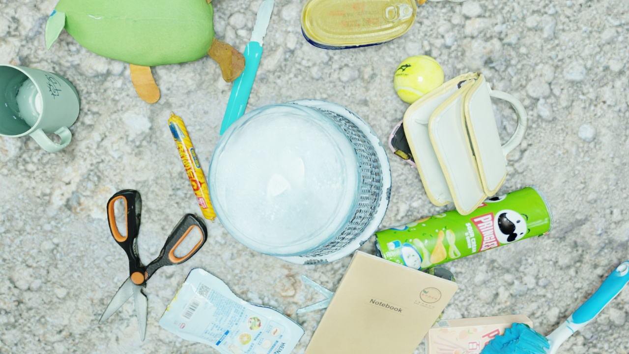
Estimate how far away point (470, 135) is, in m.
0.56
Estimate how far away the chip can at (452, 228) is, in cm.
62.9
